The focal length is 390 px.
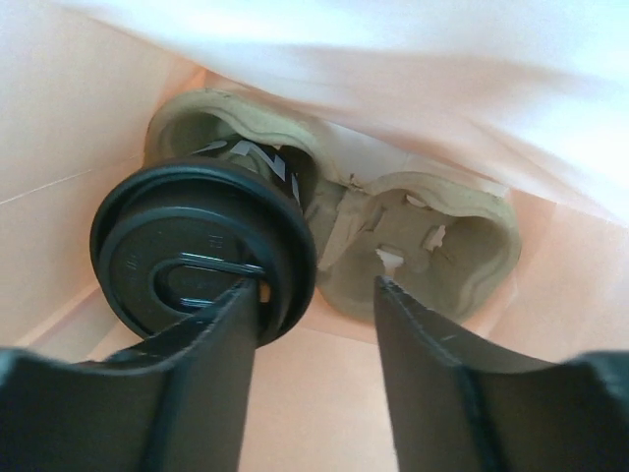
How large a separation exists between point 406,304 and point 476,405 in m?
0.056

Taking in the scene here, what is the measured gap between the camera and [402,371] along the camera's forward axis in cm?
9.7

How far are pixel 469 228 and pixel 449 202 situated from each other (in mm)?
48

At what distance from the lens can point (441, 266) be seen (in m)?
0.255

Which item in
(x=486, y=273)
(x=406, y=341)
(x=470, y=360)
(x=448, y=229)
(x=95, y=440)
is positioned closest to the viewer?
(x=95, y=440)

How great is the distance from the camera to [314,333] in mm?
279

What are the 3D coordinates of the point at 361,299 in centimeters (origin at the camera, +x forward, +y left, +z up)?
(26.2, -2.9, -4.1)

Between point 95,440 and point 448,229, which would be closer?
point 95,440

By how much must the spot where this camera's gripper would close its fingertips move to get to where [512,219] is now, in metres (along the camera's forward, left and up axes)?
(0.055, -0.105, 0.027)

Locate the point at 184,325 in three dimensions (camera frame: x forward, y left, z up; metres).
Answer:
(0.094, 0.033, -0.021)

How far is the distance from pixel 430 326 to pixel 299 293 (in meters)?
0.066

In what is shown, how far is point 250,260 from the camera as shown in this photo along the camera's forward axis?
5.15 inches

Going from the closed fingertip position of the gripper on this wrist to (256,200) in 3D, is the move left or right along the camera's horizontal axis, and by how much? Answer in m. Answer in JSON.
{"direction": "left", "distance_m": 0.020}

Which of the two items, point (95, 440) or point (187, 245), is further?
point (187, 245)

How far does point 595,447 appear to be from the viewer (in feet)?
0.113

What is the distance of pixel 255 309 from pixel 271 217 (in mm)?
32

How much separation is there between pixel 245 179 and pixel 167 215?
2.7cm

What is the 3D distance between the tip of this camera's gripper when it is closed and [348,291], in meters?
0.115

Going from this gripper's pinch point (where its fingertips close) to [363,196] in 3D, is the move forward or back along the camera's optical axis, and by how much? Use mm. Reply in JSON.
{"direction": "forward", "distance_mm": 46}

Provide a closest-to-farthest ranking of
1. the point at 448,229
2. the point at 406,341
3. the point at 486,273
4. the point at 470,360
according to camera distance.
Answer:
the point at 470,360
the point at 406,341
the point at 486,273
the point at 448,229

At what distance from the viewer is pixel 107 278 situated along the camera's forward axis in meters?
0.135

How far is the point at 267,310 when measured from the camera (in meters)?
0.140

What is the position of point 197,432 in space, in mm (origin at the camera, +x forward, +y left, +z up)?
(73, 23, -37)

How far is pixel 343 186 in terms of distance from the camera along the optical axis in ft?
0.625

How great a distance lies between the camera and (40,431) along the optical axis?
38 mm

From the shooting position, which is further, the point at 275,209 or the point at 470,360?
the point at 275,209

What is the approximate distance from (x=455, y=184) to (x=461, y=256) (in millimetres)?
61
